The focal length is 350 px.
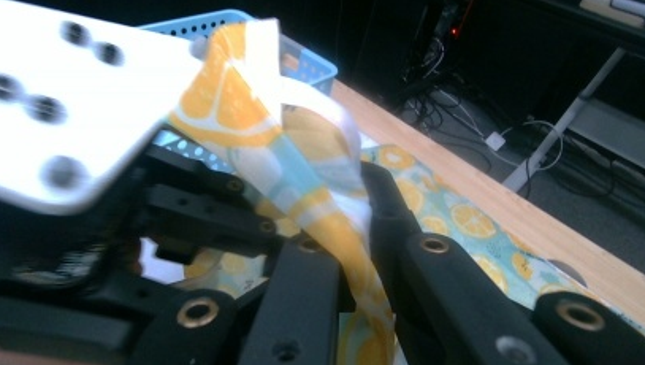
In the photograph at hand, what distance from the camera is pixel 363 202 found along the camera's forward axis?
0.283 ft

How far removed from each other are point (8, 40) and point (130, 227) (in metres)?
0.063

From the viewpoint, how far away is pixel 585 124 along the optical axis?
4.447 feet

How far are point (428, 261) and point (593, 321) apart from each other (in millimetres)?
28

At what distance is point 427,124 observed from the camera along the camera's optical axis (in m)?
1.690

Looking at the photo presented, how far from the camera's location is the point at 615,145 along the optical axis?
4.373 feet

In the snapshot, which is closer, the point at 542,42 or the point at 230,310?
the point at 230,310

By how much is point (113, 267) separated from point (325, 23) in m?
1.406

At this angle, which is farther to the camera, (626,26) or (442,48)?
(442,48)

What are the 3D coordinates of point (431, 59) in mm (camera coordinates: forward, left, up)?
(1756, -563, 631)

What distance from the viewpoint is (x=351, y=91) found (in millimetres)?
571

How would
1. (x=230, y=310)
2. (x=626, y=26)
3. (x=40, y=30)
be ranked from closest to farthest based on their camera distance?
(x=230, y=310), (x=40, y=30), (x=626, y=26)

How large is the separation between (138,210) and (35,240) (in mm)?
28

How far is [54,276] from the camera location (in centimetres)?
9.2

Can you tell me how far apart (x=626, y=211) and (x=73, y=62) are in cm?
192.3

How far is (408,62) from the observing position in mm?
1649

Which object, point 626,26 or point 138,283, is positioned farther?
point 626,26

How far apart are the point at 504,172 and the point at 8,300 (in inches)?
66.07

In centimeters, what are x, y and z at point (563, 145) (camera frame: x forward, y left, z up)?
(145.9, -103.7, 16.0)

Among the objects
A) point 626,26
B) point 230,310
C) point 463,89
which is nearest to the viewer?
point 230,310

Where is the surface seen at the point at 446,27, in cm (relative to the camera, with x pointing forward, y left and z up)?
(172.3, -62.6, 78.2)

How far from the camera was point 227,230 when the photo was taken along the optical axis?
11.4 centimetres

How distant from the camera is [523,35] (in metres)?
1.465
